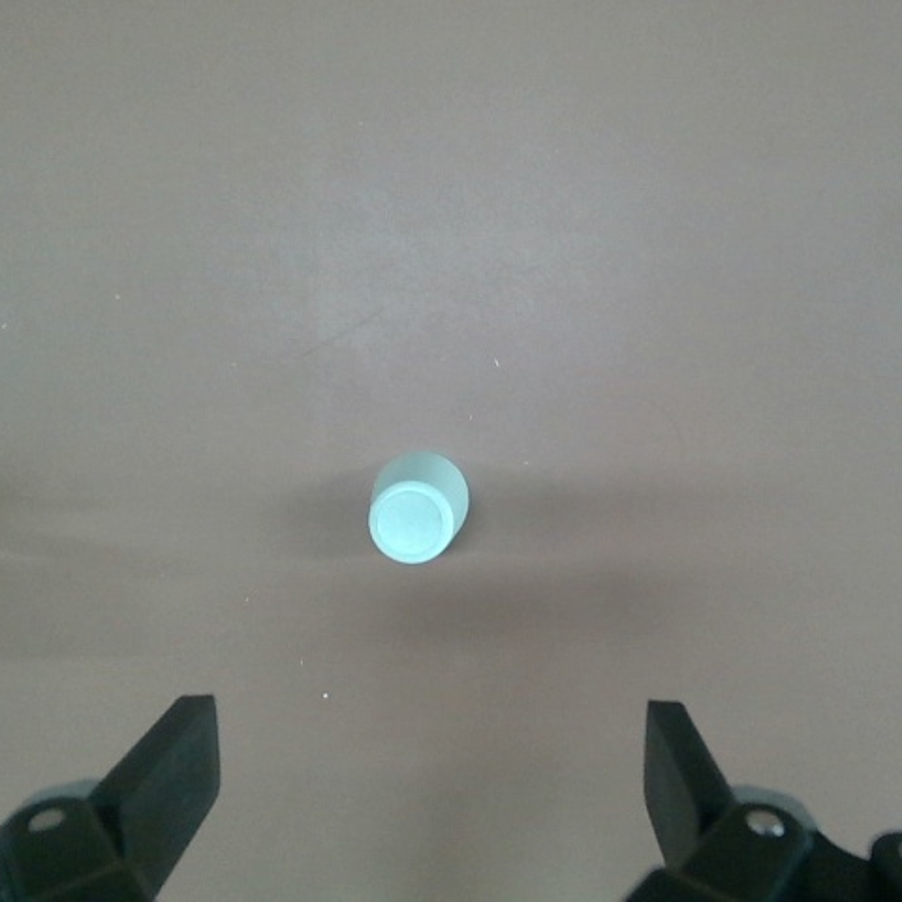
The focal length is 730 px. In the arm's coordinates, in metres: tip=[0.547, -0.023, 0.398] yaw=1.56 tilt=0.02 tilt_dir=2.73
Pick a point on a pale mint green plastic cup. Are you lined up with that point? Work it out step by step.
Pale mint green plastic cup: at (421, 497)
Going straight down, the gripper lands at: (464, 484)
Offset right in the image ≈ -0.027 m
Offset up in the image ≈ 0.002 m
Image right, in the arm's axes = (cos(yaw), sin(yaw)) = (cos(1.56), sin(1.56)) = (0.011, 1.000)
Image up, in the arm's axes = (-sin(yaw), cos(yaw)) = (-1.000, 0.011)
Move = offset right × image right + offset up × image up = -0.027 × (0.011, 1.000) + 0.002 × (-1.000, 0.011) = (-0.002, -0.027) m
Goal = tip + move = (0.547, -0.023) + (-0.002, -0.027) = (0.545, -0.050) m
Length of the move = √((-0.002)² + (-0.027)²) = 0.027 m
Lined up (within 0.02 m)? 0.027 ≥ 0.02, so no
